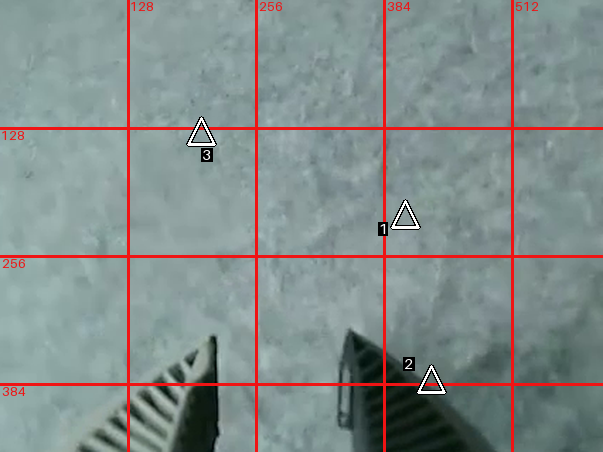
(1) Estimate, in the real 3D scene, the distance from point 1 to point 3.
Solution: 4.0 in
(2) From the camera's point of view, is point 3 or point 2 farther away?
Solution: point 3
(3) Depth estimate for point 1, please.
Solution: 9.4 in
